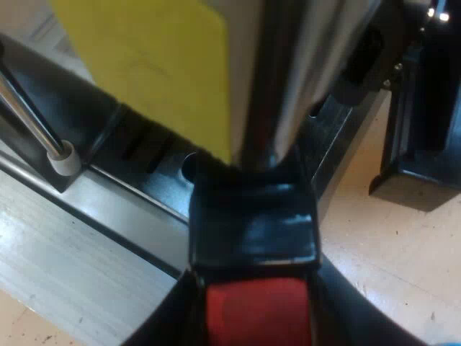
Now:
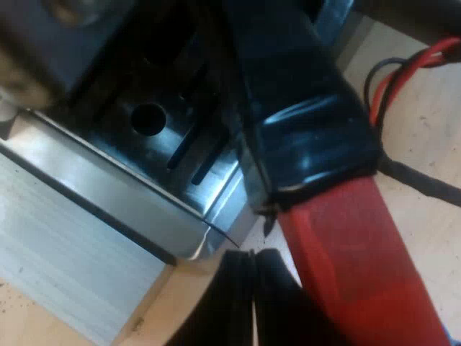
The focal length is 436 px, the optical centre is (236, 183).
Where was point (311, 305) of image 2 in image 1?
on the gripper
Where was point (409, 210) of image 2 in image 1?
[447, 247]
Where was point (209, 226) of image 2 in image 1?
hidden
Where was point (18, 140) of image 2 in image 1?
[75, 192]
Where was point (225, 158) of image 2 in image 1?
hidden
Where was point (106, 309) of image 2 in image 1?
out of view
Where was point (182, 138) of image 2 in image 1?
hidden
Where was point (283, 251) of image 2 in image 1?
hidden
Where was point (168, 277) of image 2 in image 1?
hidden
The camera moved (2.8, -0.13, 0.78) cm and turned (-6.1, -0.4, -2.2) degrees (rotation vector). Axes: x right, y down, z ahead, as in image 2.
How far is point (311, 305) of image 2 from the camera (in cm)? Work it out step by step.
In image 1: it moves with the camera, so can't triangulate
Depth by eye: about 8.7 cm
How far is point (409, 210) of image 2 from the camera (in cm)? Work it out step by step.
In image 1: (447, 247)
Lens distortion: small
With the camera's turn undone = (447, 247) rotated by (6.1, 0.4, 2.2) degrees = (447, 208)
Shift in x = 447 - 409 = 38 px
Pixels from centre = 447 - 236 = 211 px
Depth = (focal length * move right - pixels from centre * move ahead) / shift = (436 * 2.8 - 211 * 0.78) / 38 = (1220.8 - 164.58) / 38 = 1056.22 / 38 = 27.8 cm
